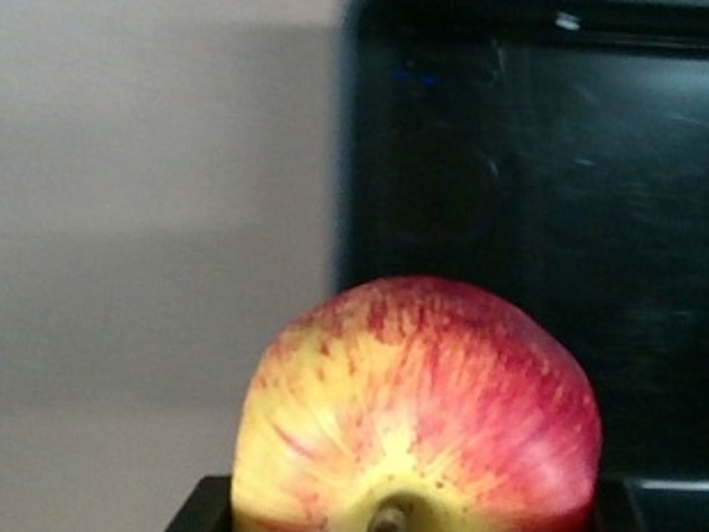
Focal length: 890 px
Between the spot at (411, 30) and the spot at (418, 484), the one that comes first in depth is the spot at (418, 484).
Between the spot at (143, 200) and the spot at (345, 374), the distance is 0.230 meters.
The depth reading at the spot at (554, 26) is 0.309 meters.
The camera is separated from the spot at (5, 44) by 0.348 meters.
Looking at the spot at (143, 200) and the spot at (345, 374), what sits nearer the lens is the spot at (345, 374).
